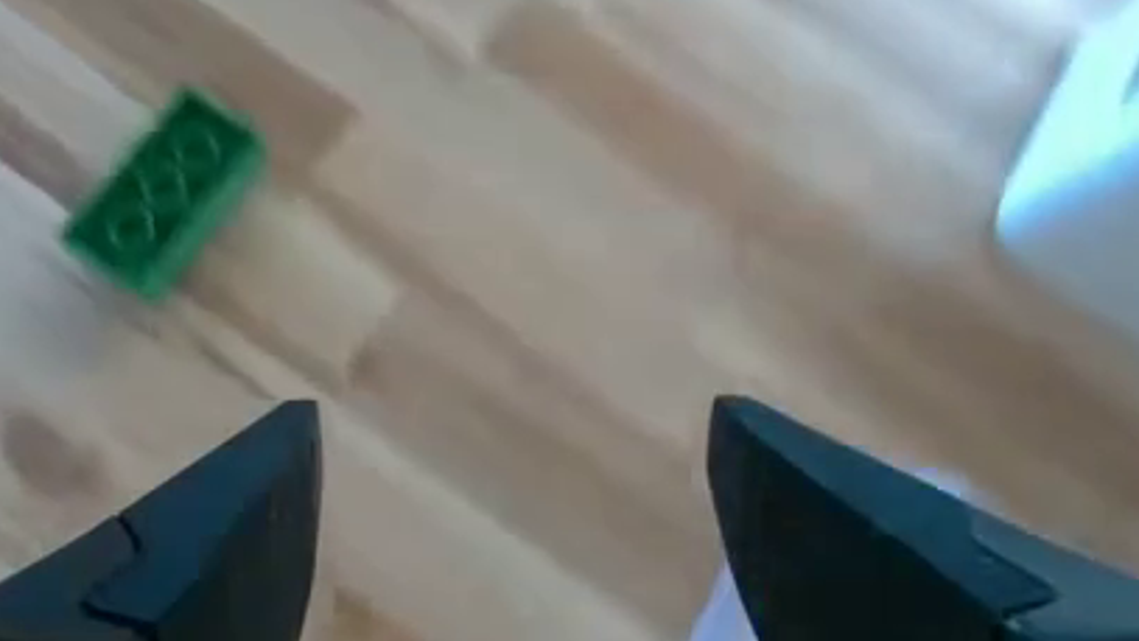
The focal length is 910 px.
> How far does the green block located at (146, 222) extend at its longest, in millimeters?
65 millimeters
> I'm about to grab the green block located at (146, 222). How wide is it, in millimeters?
35 millimeters
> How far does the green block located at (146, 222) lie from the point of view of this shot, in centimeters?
28.0 centimeters
